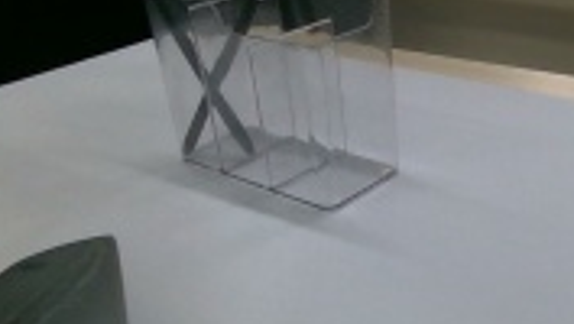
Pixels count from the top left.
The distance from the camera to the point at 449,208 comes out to 13.3 in.
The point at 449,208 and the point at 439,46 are 58.7 in apart.
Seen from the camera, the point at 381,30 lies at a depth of 13.6 in.
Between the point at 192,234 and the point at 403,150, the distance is 5.2 in.
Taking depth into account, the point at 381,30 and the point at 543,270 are 5.6 in apart.
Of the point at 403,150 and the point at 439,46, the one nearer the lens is the point at 403,150.
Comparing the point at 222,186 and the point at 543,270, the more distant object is the point at 222,186.
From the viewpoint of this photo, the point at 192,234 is 13.9 in away.
